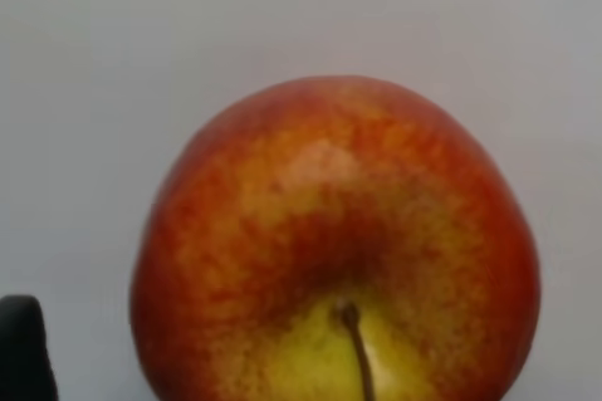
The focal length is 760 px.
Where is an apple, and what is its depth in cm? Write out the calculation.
Location: (338, 250)
Edge pixels: (142, 240), (533, 240)
Apparent size = 533 - 142 = 391 px
Actual size: about 7.1 cm
Depth = focal length * actual size / apparent size = 760 * 7.1 / 391 = 13.8 cm
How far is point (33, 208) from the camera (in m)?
0.197
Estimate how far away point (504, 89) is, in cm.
18.5
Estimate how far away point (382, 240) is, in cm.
12.8
